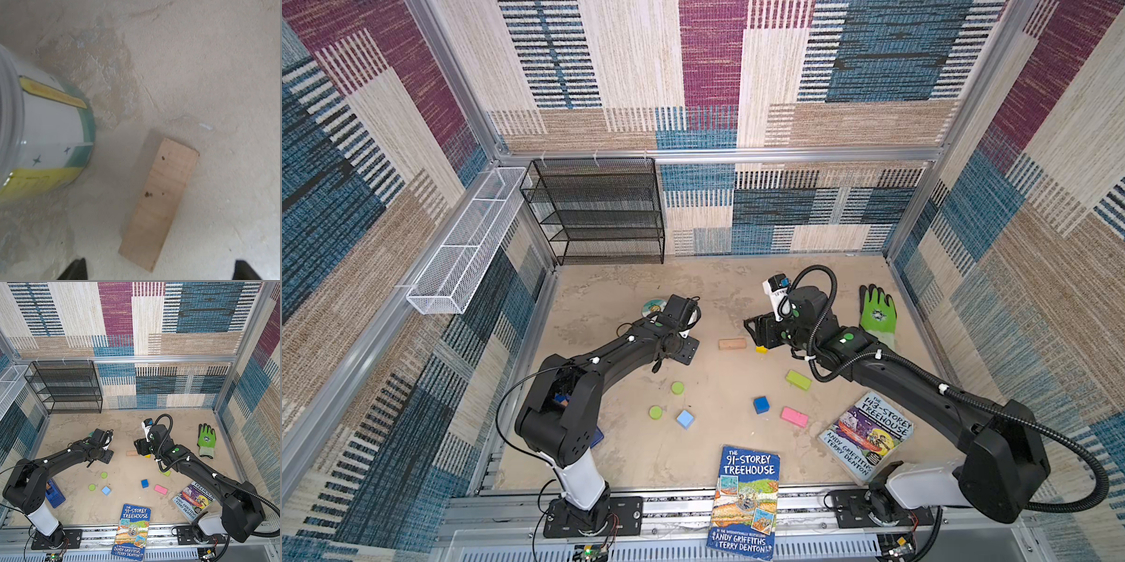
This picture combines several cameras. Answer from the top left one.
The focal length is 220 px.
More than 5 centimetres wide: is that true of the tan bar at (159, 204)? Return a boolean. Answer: False
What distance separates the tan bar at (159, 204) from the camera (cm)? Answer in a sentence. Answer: In camera coordinates, the tan bar at (159, 204) has a depth of 13.9 centimetres.
